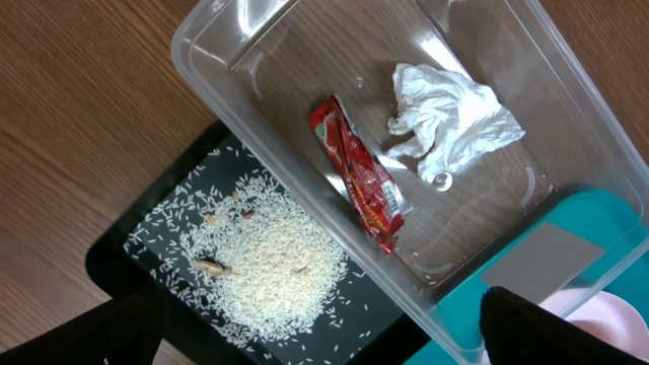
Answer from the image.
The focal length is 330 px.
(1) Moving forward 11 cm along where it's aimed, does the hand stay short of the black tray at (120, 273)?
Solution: Yes
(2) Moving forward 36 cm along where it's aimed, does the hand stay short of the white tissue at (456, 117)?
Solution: No
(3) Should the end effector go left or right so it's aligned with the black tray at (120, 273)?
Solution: Left
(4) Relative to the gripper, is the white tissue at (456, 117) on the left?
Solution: No
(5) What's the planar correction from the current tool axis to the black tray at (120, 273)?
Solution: 18.7 cm left / 13.1 cm down
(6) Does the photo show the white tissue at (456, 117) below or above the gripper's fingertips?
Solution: Above
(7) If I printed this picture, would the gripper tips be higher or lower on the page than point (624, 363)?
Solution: Higher
